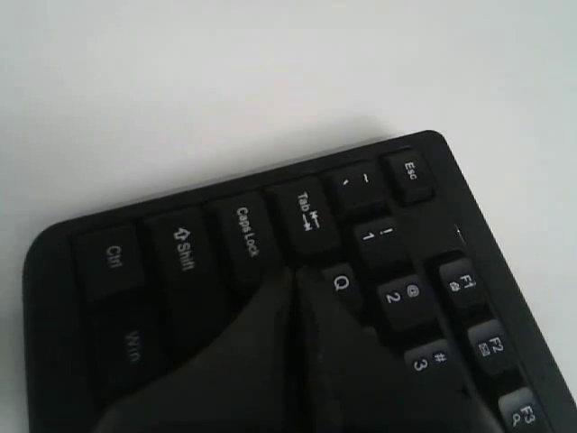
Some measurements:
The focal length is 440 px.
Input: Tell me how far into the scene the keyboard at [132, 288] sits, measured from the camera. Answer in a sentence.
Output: It's roughly 12.2 cm from the lens.
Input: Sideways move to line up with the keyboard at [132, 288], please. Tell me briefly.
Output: Approximately 4.4 cm left.
